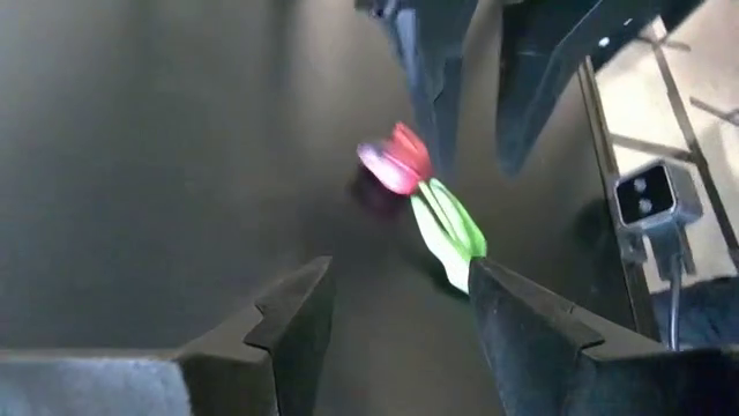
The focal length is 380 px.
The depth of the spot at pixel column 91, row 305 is 193 millimetres.
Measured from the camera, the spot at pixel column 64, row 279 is 194 millimetres away.
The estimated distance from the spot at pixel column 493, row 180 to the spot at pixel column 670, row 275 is 145 millimetres.
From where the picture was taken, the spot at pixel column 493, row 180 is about 296 millimetres away.
